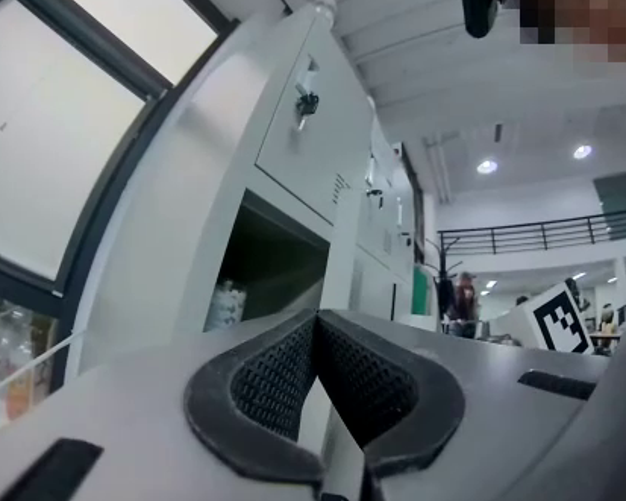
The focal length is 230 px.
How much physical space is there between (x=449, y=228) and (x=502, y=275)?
1796mm

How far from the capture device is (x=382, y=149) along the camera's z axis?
0.639 metres

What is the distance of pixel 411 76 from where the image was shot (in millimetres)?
1300

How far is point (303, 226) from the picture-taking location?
32.5cm

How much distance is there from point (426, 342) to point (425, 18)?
174.0 cm

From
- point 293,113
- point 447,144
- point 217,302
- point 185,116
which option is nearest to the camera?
point 293,113

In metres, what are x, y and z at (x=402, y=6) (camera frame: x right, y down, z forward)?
(0.555, -1.398, 0.830)

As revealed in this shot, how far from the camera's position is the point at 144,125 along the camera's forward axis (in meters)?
0.636

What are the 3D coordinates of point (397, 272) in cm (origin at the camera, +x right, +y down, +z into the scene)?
(26.5, 7.4, 71.2)

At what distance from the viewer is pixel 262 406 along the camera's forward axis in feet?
0.259

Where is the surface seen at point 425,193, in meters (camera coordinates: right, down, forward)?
(3.087, -1.462, 5.790)

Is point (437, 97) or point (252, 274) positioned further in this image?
point (437, 97)

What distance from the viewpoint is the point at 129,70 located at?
526 mm

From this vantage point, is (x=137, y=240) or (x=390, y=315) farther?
(x=390, y=315)

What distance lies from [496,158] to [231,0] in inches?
224.85

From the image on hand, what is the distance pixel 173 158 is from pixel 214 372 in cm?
43.2

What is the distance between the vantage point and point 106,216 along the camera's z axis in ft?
1.889

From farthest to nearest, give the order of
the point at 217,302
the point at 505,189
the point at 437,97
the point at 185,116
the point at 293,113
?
the point at 505,189
the point at 437,97
the point at 185,116
the point at 217,302
the point at 293,113

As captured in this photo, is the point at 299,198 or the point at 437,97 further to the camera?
the point at 437,97

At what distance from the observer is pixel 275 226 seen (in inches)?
12.79

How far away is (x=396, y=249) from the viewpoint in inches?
27.78

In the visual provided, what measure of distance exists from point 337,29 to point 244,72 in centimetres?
135.4

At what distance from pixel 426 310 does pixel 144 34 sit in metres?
2.313
